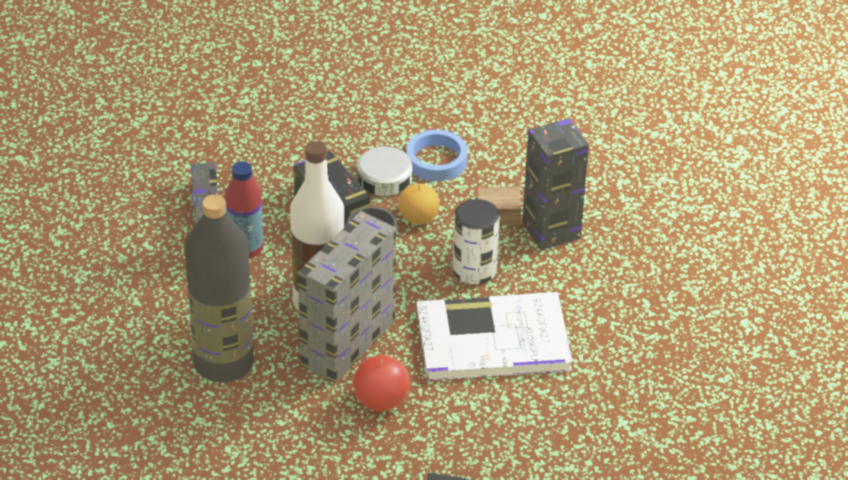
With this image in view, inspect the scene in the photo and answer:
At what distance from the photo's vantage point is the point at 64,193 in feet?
11.862

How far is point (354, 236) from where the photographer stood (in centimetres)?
327.9

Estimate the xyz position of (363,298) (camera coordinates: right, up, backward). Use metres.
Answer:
(-0.086, -0.083, -3.297)

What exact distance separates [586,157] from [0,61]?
1.039 meters

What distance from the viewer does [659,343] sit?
3403mm

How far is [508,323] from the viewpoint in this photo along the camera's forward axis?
3.401 meters

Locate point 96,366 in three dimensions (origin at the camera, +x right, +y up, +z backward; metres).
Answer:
(-0.472, -0.182, -3.349)

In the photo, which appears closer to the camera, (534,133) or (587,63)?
(534,133)

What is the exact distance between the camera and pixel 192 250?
10.428 ft

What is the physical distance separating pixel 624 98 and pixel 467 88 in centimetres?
25.8

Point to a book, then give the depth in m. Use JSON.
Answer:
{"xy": [493, 336], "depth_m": 3.381}

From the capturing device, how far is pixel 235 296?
3.222 metres

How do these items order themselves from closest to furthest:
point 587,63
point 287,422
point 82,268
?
point 287,422 → point 82,268 → point 587,63

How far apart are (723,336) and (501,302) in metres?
0.330

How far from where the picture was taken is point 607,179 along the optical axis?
12.013ft

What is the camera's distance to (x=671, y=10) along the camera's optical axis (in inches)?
156.62

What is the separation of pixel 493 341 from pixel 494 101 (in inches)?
22.16

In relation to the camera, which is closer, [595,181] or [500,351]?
[500,351]
